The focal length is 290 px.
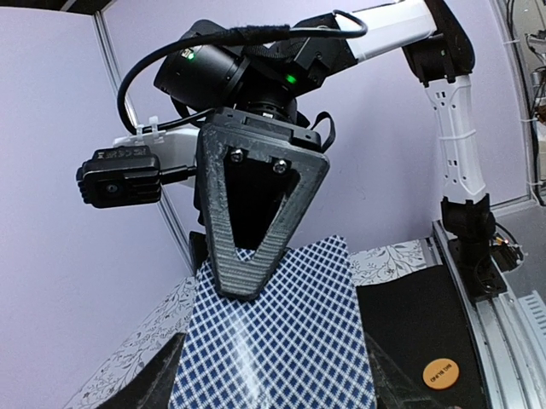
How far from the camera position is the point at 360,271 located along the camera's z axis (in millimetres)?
594

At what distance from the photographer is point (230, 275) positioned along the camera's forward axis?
10.8 centimetres

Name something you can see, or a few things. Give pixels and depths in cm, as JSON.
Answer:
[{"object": "deck", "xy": [281, 341], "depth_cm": 8.3}]

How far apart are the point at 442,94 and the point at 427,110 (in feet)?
0.815

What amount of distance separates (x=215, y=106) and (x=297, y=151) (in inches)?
3.97

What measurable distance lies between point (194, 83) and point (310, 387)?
20.5 cm

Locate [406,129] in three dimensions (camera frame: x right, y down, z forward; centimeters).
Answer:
(31.0, -16.4, 60.1)

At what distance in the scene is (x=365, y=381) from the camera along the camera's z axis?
0.065 metres

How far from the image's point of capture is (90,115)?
2.236 feet

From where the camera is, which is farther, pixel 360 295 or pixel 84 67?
pixel 84 67

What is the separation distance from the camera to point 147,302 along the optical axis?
730 millimetres

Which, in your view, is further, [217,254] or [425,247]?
[425,247]

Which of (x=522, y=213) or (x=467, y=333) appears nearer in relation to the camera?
(x=467, y=333)

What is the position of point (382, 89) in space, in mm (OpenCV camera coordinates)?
(251, -249, 588)

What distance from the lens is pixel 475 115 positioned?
532 millimetres

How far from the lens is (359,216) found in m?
0.711

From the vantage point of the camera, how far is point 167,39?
2.270ft

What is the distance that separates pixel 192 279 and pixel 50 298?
1.474 ft
